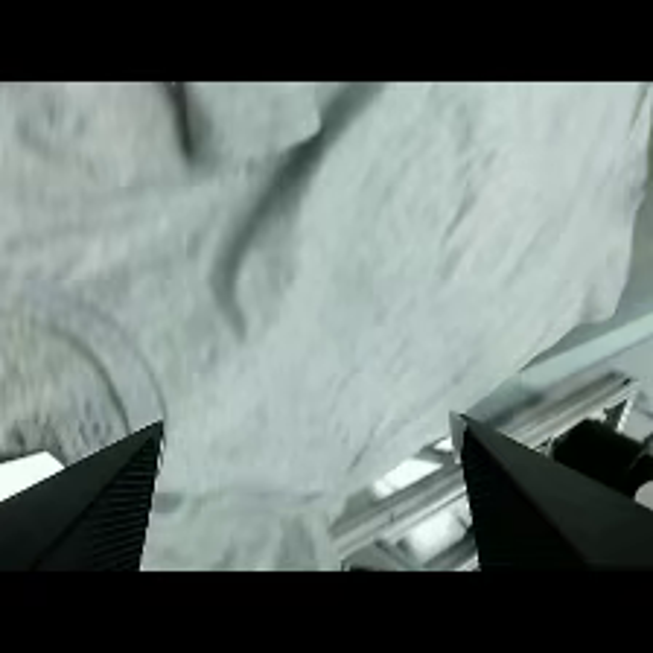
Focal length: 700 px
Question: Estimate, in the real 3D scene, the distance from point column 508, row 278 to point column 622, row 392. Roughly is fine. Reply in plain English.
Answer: Looks like 0.39 metres.

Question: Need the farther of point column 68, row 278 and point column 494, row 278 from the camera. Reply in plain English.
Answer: Point column 494, row 278 is further.

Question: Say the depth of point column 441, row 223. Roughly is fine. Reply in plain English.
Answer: 0.44 metres or so.

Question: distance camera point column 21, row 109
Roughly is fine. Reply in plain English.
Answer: 0.24 metres, roughly.

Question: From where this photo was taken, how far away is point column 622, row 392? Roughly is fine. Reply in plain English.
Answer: It's 0.83 metres away.

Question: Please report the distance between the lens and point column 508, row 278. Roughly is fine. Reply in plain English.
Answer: The camera is 0.53 metres from point column 508, row 278.

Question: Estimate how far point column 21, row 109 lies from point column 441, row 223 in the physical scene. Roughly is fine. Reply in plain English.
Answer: It's about 0.27 metres.

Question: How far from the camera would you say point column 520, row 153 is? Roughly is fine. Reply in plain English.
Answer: About 0.46 metres.

